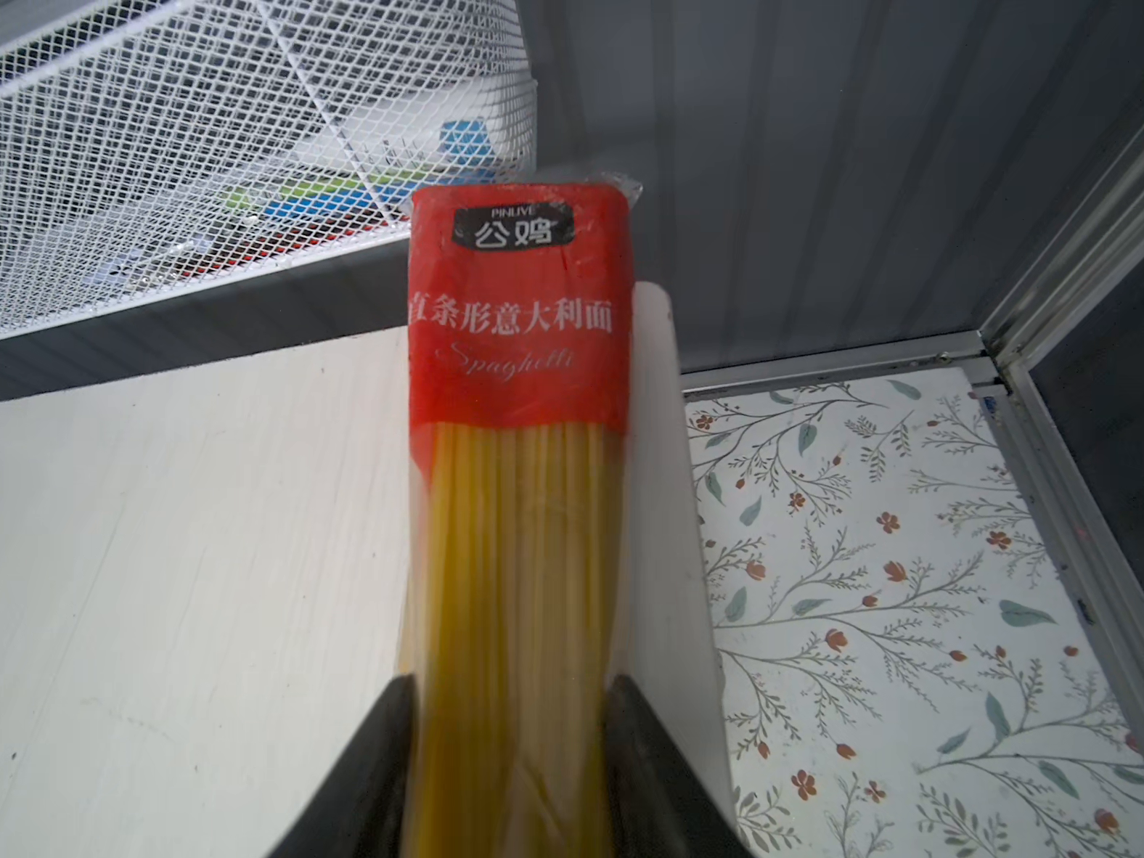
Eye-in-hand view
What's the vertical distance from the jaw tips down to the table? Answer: 1.7 in
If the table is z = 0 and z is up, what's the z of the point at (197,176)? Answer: 2.0 in
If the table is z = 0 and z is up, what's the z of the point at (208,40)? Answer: 3.6 in
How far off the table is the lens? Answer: 5.7 in
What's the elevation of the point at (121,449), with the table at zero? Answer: 0.0 in
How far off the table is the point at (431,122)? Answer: 1.3 in
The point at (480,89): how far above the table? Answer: 1.5 in
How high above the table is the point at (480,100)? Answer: 1.3 in
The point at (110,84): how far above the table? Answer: 3.6 in
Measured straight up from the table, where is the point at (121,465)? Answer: 0.0 in
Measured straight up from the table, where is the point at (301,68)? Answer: 2.9 in
